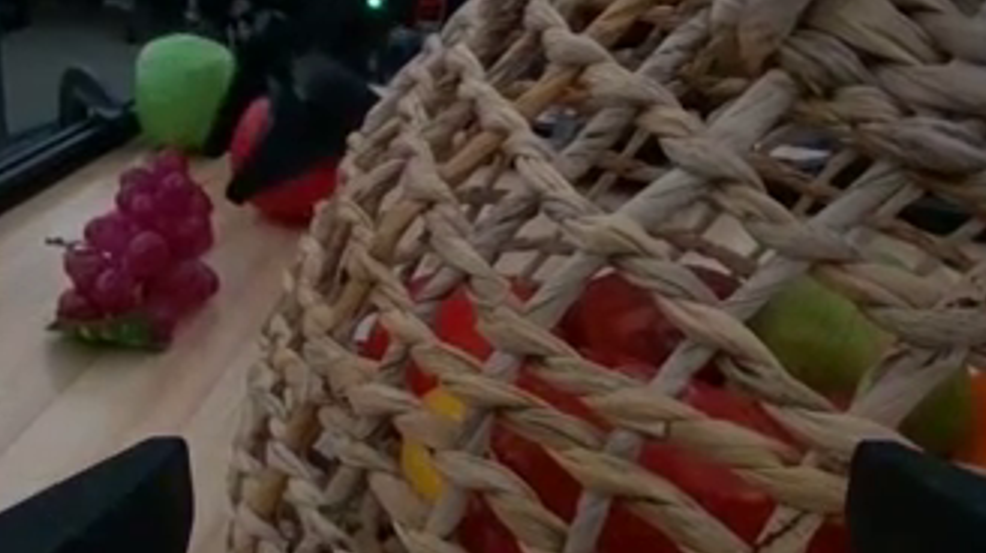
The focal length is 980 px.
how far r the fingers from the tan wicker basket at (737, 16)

About 0.081 m.

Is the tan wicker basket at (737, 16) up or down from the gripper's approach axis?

Up.

